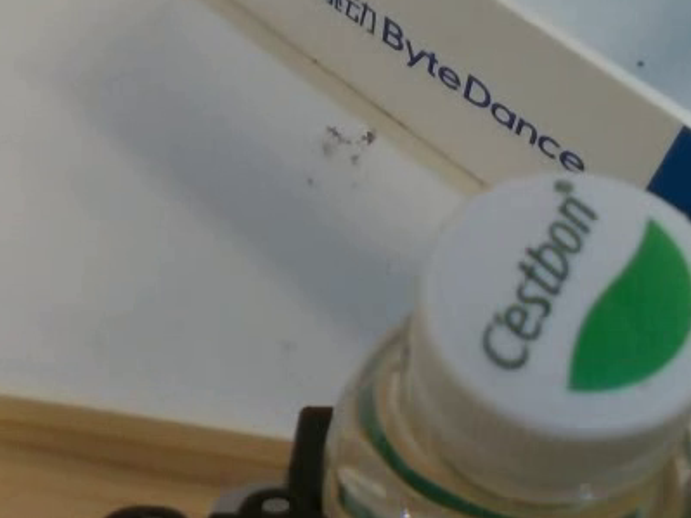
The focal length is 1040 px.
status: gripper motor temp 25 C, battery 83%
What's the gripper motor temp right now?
The gripper motor is at 25 C.

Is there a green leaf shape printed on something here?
Yes, there is.

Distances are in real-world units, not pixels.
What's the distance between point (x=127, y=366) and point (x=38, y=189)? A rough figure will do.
7 centimetres or so.

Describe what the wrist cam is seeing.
A close-up of a clear bottle with a white Cestbon cap, in front of a scuffed white surface with wood-coloured edges and a white strip printed with ByteDance.

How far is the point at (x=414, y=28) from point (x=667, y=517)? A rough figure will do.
Around 20 centimetres.

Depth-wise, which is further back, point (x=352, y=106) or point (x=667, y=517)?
Point (x=352, y=106) is the more distant one.

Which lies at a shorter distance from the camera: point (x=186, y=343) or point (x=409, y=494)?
Point (x=409, y=494), by the look of it.

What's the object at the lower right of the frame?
A capped bottle

